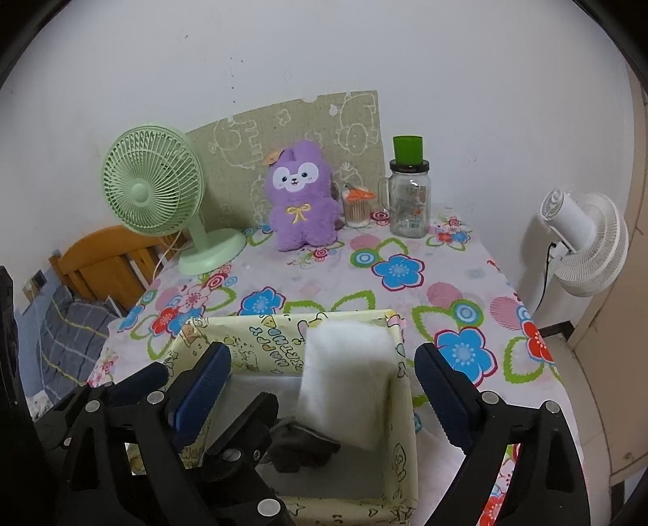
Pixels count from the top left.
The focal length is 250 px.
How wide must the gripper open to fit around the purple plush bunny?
4.9 in

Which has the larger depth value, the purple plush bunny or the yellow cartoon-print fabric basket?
the purple plush bunny

